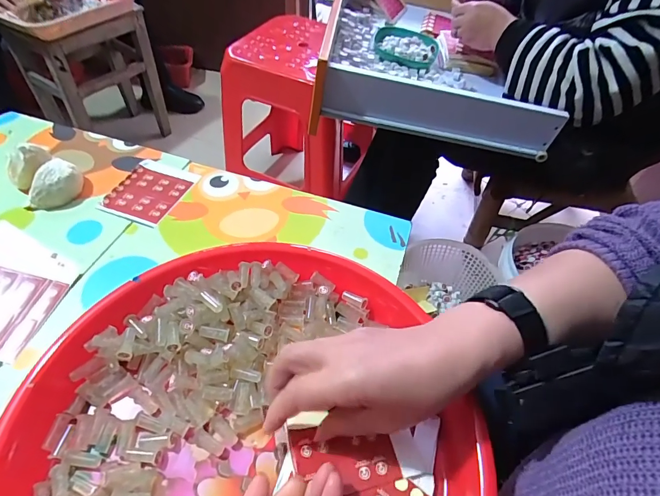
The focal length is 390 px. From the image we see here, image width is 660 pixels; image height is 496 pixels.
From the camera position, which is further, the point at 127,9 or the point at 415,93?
the point at 127,9

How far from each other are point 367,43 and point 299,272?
655mm

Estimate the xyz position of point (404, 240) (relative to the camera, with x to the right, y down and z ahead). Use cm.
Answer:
(8.4, -0.8, 43.5)

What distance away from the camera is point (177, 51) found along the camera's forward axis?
1.857m

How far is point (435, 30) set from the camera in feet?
2.825

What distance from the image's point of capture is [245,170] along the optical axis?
1.070 m

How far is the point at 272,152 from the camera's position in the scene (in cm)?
141.4

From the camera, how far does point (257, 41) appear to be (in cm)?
93.0

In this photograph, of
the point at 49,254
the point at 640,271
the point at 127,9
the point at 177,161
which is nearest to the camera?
the point at 640,271

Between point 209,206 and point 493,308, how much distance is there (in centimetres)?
33.2

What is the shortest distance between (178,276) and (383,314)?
0.627ft

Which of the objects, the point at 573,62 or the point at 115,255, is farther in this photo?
the point at 573,62

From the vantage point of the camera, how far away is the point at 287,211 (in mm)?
459

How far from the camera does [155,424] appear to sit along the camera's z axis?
29.5 centimetres

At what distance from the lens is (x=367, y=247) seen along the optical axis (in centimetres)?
42.9

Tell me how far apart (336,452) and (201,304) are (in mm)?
162

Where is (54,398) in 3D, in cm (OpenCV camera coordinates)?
(-20.9, 11.4, 29.2)

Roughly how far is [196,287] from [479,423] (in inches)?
9.99

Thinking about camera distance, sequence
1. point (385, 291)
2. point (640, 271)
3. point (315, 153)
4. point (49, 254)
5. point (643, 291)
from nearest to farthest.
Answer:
1. point (643, 291)
2. point (640, 271)
3. point (385, 291)
4. point (49, 254)
5. point (315, 153)

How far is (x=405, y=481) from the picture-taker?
0.897 ft

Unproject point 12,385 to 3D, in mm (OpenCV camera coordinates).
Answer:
(-262, 113, 318)

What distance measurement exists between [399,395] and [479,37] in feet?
2.350
